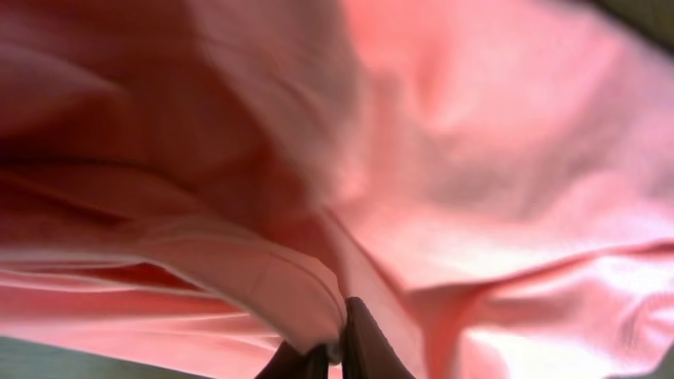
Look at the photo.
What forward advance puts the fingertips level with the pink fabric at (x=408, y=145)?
2.2 centimeters.

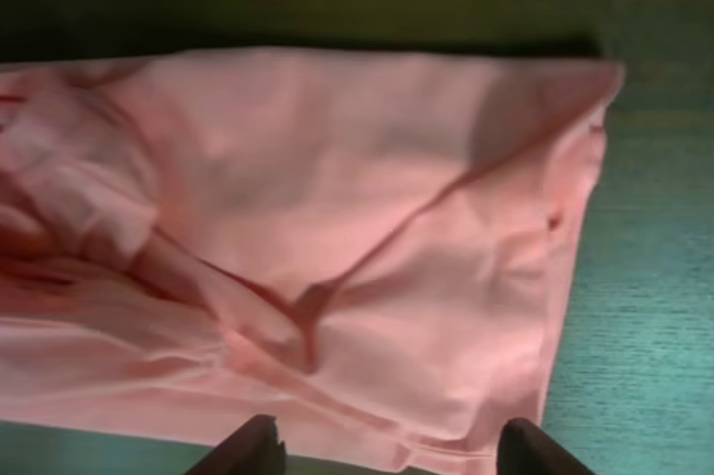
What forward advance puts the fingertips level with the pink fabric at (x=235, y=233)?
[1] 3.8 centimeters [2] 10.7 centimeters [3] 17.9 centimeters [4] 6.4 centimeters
2

